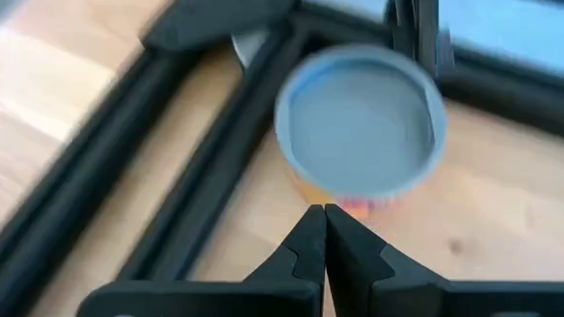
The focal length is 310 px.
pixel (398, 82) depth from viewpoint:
128 millimeters
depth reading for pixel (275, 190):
145 millimeters
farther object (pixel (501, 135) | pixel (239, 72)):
pixel (239, 72)
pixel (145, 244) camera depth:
122 millimeters
